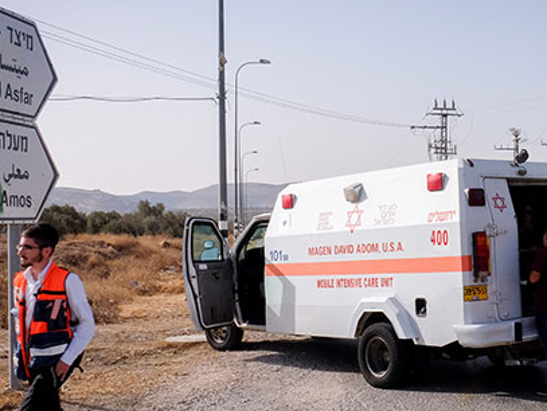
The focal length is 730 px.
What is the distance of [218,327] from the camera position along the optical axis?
1004 centimetres

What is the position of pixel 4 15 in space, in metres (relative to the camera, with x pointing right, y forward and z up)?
(-2.78, 7.95, 1.97)

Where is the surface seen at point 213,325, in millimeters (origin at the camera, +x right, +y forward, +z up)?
(-808, 9921, -1619)

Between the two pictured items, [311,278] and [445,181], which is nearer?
[445,181]

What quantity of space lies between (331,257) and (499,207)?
84.2 inches

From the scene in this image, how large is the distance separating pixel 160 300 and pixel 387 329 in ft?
40.5

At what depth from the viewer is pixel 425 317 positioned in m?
7.22

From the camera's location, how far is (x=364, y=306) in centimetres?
791

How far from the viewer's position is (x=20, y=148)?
26.5ft

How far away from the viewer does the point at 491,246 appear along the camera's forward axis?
7.04 m

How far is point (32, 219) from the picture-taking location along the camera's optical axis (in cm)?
828

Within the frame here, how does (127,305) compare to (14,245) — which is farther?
(127,305)

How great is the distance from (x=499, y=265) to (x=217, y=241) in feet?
14.6

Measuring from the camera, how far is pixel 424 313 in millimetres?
7246

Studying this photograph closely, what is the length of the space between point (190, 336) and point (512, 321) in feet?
21.6

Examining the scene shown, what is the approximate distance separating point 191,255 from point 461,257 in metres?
4.30

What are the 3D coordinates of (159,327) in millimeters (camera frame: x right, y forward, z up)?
(-2126, 13892, -2280)

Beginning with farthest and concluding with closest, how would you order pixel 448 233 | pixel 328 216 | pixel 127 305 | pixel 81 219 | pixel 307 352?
pixel 81 219
pixel 127 305
pixel 307 352
pixel 328 216
pixel 448 233

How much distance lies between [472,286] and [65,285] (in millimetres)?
3800

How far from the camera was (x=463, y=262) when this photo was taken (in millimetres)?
6856

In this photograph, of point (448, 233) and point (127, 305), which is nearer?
point (448, 233)

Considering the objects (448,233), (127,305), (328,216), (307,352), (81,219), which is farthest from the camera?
(81,219)

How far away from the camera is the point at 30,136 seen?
8.23 m
